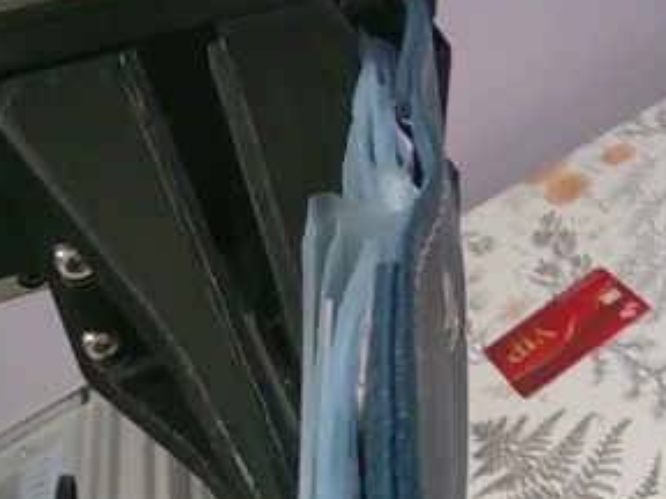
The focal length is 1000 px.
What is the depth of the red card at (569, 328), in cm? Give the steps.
Real size ≈ 8.5 cm
Edges: (505, 375), (626, 287)
Size in the image = √((626 − 505)² + (375 − 287)²) = 150 px
Depth = focal length × real size ÷ size in the image = 1000 × 8.5 ÷ 150 = 56.7 cm
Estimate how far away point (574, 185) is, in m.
0.641
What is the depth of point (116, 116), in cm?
13.8
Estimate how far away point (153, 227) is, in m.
0.133
